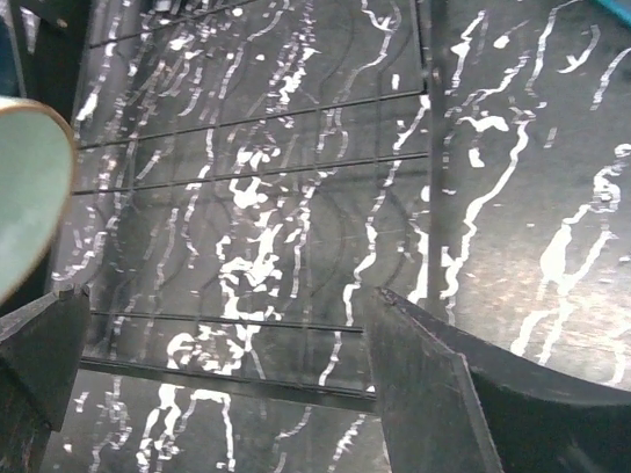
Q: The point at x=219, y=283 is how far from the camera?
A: Maybe 32.8 cm.
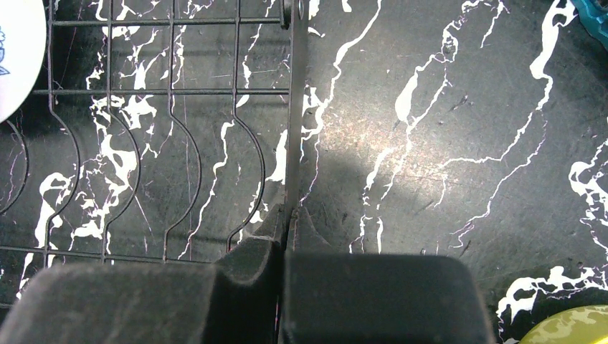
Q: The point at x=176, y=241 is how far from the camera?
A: Maybe 19.1 cm.
